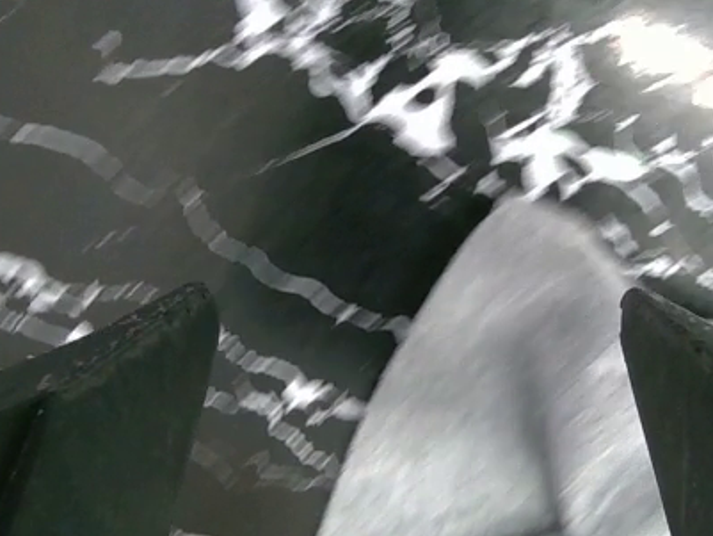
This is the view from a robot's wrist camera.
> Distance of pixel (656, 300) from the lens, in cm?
Roughly 13.1 centimeters
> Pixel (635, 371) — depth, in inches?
Roughly 5.5 inches
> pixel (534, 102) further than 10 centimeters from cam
Yes
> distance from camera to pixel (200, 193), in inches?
Roughly 7.8 inches
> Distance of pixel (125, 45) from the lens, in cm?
Roughly 19.0 centimeters
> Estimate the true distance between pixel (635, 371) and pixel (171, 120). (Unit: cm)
Roughly 13.6 centimeters
